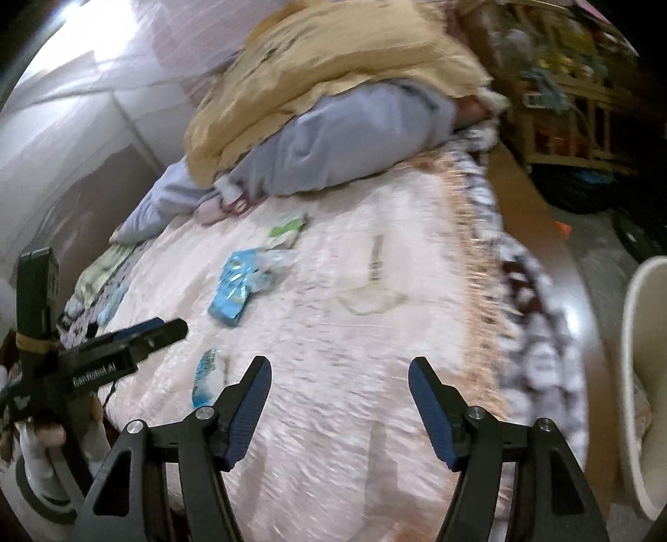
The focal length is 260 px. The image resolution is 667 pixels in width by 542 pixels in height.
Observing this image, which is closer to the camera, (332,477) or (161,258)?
(332,477)

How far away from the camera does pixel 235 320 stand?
0.304 metres

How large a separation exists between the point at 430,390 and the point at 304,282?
0.731 ft

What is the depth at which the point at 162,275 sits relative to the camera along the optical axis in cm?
56.2

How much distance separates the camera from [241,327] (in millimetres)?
301

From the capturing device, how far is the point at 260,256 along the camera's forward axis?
31.3 cm

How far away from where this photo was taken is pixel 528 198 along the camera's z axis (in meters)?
0.222

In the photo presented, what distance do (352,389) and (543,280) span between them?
165 millimetres

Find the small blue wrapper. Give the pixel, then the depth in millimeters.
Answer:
[206, 375], 229 millimeters

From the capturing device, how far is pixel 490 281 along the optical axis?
17.9 cm

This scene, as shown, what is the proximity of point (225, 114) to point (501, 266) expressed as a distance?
20.75 inches

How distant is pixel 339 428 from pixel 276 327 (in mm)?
141

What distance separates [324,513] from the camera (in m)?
0.120

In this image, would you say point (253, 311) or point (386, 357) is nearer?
point (386, 357)

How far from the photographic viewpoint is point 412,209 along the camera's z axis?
269 millimetres

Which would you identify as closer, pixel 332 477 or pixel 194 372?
pixel 332 477

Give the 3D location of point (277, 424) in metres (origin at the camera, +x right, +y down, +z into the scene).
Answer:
(-0.046, 0.100, 0.180)

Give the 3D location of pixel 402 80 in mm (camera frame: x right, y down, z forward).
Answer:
(90, -292, 248)
